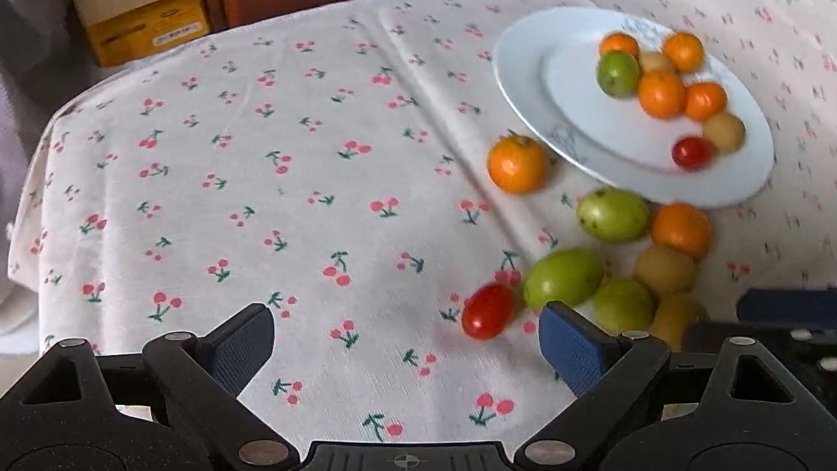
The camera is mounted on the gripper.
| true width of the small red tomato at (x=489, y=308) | 2.0 centimeters |
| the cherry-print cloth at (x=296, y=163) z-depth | 26.1 centimeters |
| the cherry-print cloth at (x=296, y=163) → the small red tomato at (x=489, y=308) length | 13.2 centimeters |
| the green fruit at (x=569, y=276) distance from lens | 19.2 centimeters |
